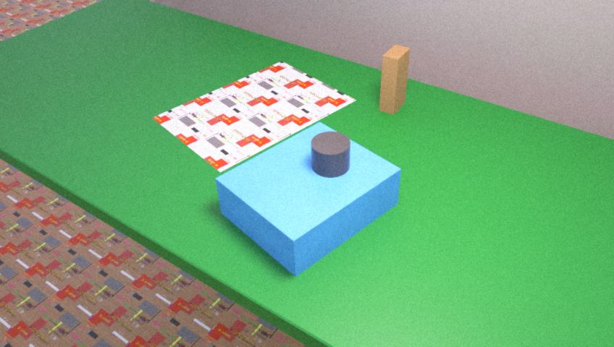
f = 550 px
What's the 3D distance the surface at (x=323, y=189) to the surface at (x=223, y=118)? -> 0.325 m
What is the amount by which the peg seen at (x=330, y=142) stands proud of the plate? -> 0.039 m
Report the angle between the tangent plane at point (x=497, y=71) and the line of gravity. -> 0 degrees
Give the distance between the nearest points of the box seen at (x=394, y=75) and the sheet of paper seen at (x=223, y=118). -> 0.052 m
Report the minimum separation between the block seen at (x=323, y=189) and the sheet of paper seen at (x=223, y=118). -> 0.075 m
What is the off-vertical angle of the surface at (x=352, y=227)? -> 0 degrees
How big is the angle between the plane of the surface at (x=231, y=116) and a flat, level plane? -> 0 degrees
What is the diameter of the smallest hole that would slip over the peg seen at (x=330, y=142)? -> 0.052 m
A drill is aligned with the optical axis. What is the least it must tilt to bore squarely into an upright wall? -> 39 degrees
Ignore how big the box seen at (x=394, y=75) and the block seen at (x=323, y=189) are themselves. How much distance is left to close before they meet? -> 0.162 m
